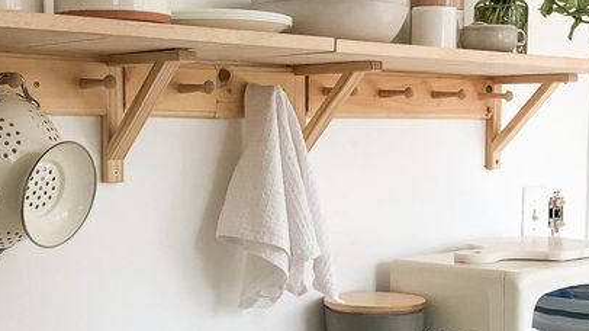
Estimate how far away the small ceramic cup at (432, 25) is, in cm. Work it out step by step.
Edge pixels: (410, 27), (460, 27)
Real size ~ 9.2 cm
Apparent size = 460 - 410 = 50 px
Focal length ~ 1160 px
Distance = focal length * real size / apparent size = 1160 * 9.2 / 50 = 213.4 cm
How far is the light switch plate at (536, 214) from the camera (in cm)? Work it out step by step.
Edge pixels: (534, 185), (533, 237)
Real size ~ 11.8 cm
Apparent size = sqrt((534 - 533)**2 + (237 - 185)**2) = 52 px
Distance = focal length * real size / apparent size = 1160 * 11.8 / 52 = 263.2 cm
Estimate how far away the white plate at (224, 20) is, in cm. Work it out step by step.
Edge pixels: (174, 13), (292, 23)
Real size ~ 17.0 cm
Apparent size = sqrt((292 - 174)**2 + (23 - 13)**2) = 118 px
Distance = focal length * real size / apparent size = 1160 * 17.0 / 118 = 167.1 cm
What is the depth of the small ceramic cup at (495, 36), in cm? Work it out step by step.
Edge pixels: (459, 35), (525, 40)
Real size ~ 12.6 cm
Apparent size = sqrt((525 - 459)**2 + (40 - 35)**2) = 66 px
Distance = focal length * real size / apparent size = 1160 * 12.6 / 66 = 221.5 cm
